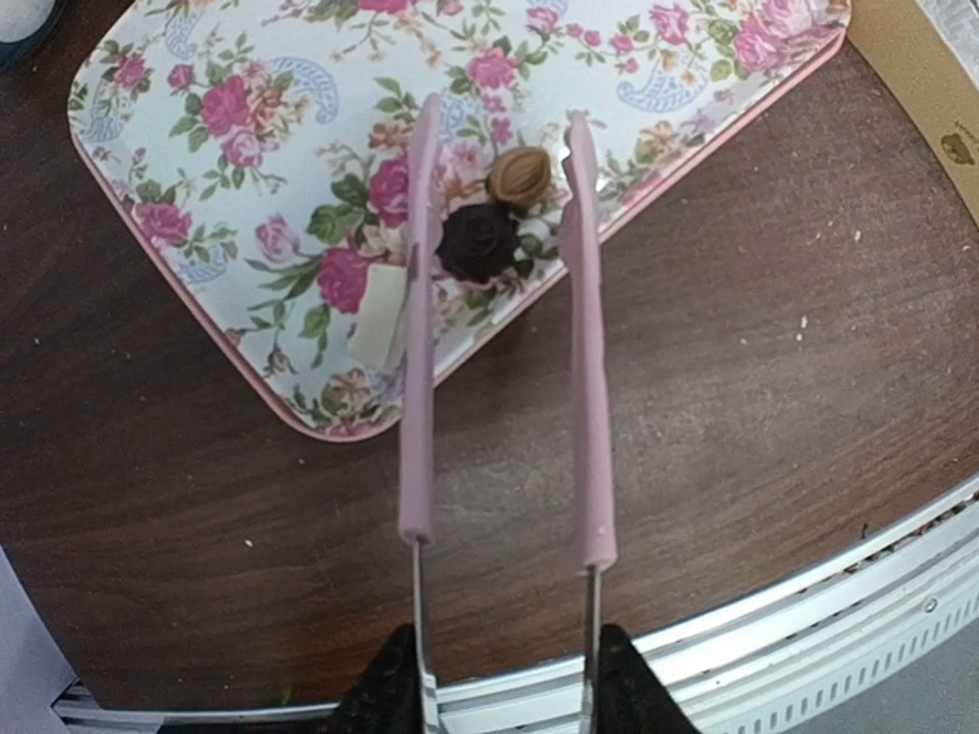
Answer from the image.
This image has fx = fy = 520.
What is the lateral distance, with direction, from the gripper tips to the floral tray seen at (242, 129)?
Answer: Left 105 millimeters.
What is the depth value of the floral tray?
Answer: ~169 millimeters.
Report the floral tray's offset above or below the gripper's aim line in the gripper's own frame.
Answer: Up 108 millimeters.
